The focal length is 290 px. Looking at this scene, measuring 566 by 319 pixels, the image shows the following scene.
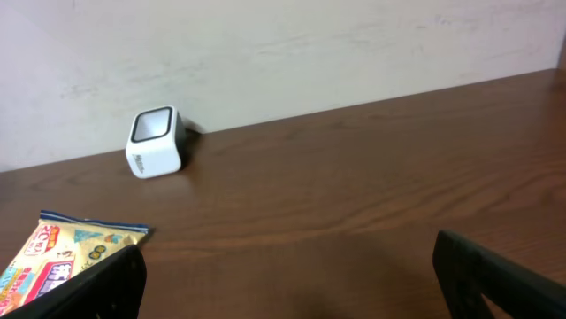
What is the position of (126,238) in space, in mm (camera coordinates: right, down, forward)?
(-186, 97, 345)

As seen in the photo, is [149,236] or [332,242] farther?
[149,236]

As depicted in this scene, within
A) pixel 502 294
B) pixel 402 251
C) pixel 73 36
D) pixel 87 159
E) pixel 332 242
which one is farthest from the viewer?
pixel 87 159

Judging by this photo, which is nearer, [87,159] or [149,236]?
[149,236]

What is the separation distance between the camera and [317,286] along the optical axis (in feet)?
0.873

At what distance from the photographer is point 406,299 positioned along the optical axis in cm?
24.0

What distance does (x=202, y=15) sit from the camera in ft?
1.616

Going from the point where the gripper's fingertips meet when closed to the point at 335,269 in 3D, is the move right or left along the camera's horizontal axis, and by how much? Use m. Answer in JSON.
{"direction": "right", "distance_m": 0.054}

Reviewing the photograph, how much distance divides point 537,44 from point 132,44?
0.738 meters

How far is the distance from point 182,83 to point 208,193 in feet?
0.822

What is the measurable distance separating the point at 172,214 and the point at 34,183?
0.381m

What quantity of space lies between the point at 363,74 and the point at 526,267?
0.398 metres

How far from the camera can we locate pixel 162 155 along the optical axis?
0.474 metres

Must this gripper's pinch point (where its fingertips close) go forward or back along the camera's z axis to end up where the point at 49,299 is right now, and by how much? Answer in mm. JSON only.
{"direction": "back", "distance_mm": 31}

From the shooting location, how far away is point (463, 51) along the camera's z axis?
52.5 cm

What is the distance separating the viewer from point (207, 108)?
583 mm

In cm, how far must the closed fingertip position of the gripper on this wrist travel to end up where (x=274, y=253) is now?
22.4

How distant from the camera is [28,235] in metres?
0.424

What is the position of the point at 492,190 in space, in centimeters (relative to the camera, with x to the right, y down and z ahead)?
(24.0, 3.6, 32.2)

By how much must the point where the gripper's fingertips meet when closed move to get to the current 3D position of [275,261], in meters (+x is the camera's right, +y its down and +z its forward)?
(-0.005, 0.073, 0.204)

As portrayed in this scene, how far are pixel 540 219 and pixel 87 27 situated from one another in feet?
2.295

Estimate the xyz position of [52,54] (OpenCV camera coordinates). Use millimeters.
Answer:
(-422, -192, 526)

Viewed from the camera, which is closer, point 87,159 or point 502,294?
point 502,294

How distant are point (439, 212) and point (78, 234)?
1.338 ft

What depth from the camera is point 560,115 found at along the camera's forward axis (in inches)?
16.48

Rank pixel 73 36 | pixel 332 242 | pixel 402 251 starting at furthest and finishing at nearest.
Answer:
pixel 73 36 > pixel 332 242 > pixel 402 251

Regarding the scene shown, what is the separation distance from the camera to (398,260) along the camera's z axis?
0.273 meters
